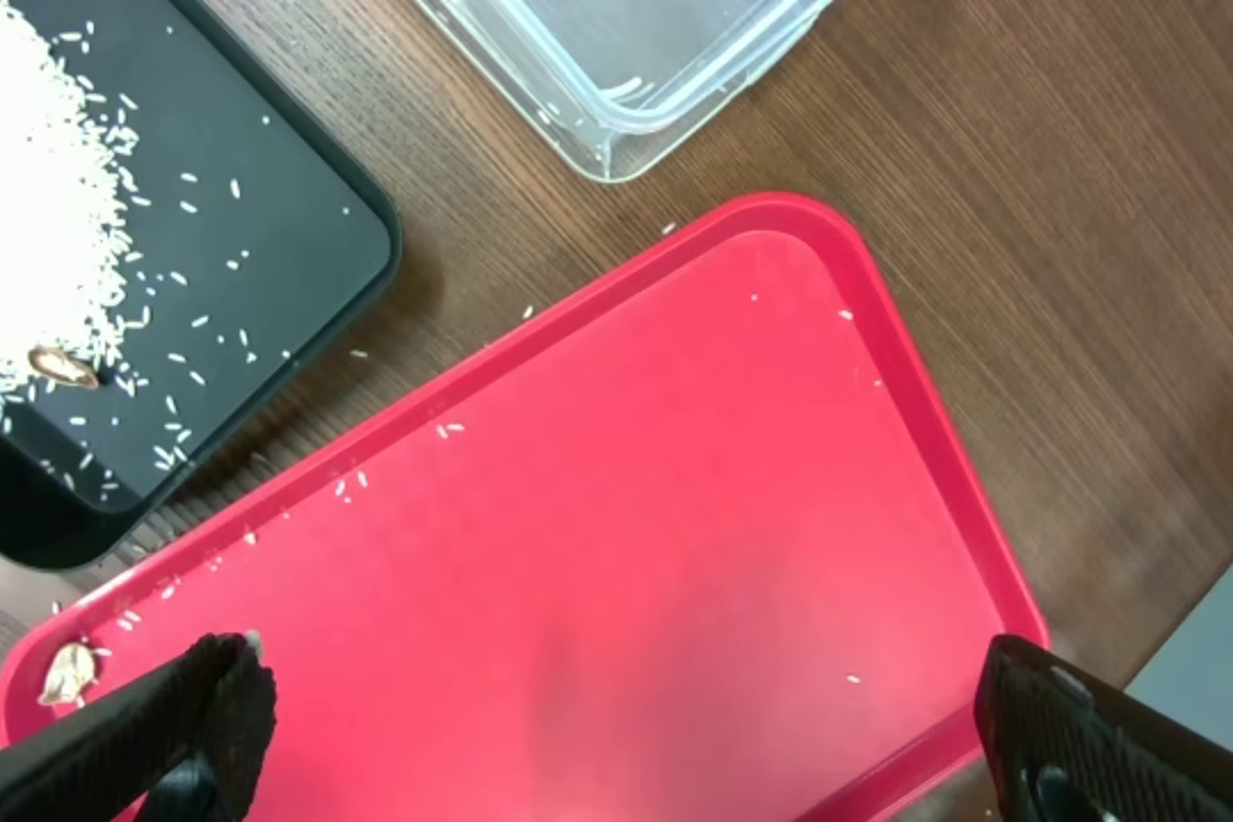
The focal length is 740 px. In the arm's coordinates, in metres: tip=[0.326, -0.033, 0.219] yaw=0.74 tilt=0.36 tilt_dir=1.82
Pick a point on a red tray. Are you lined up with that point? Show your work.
Red tray: at (578, 526)
Going straight down, the gripper lands at: (530, 416)
Error right in the picture ≈ 0.021 m
Error up in the picture ≈ -0.051 m
Picture right, in the arm's axes = (cos(yaw), sin(yaw)) = (cos(0.74), sin(0.74)) = (0.738, 0.674)
Picture up, in the arm's axes = (-sin(yaw), cos(yaw)) = (-0.674, 0.738)
Move = error right × picture right + error up × picture up = 0.021 × (0.738, 0.674) + (-0.051) × (-0.674, 0.738) = (0.050, -0.023) m
Target = tip + move = (0.326, -0.033) + (0.050, -0.023) = (0.376, -0.056) m
Distance to move = √(0.050² + (-0.023)²) = 0.055 m
Lined up (within 0.02 m)? 0.055 ≥ 0.02, so no
